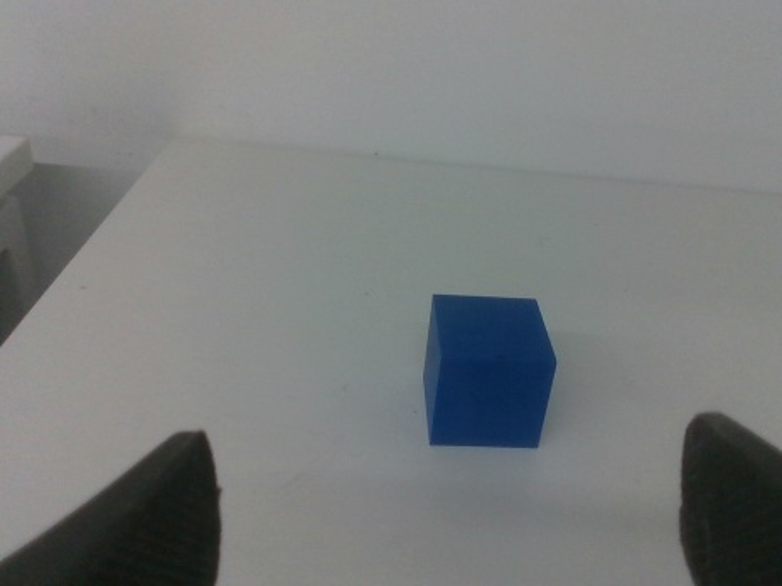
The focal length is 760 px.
Is the claw hovering to the left of the blue cube at (x=489, y=364)?
A. Yes
B. No

A. Yes

Does moving the gripper forward 8 centimeters result in the fingertips stopping short of the blue cube at (x=489, y=364)?
A. Yes
B. No

A. Yes

